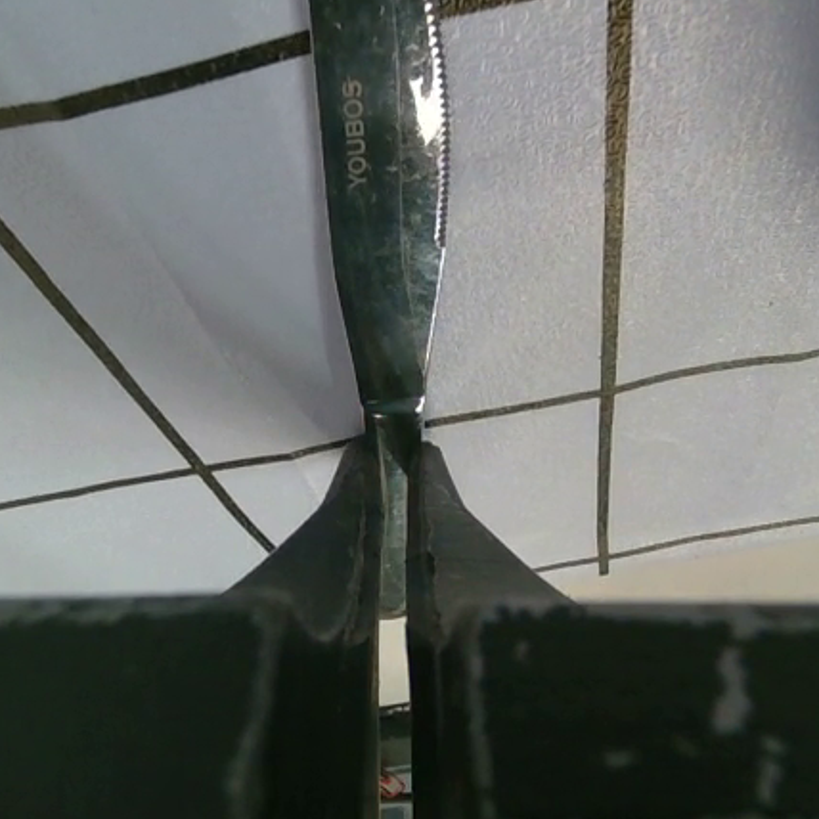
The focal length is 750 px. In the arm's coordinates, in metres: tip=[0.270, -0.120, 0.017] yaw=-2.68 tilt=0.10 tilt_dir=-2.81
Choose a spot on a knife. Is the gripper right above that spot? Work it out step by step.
Knife: pixel (377, 56)
Where the gripper would land: (394, 443)
Error right in the picture ~ -0.001 m
Error up in the picture ~ 0.086 m
Picture right, in the arm's axes = (cos(yaw), sin(yaw)) = (cos(-2.68), sin(-2.68)) = (-0.895, -0.445)
Picture up, in the arm's axes = (-sin(yaw), cos(yaw)) = (0.445, -0.895)
Move = error right * picture right + error up * picture up = -0.001 * (-0.895, -0.445) + 0.086 * (0.445, -0.895) = (0.039, -0.077) m
Target = tip + move = (0.270, -0.120) + (0.039, -0.077) = (0.309, -0.197) m
Length of the move = sqrt(0.039**2 + (-0.077)**2) = 0.086 m
Lined up (within 0.02 m)? 0.086 >= 0.02, so no
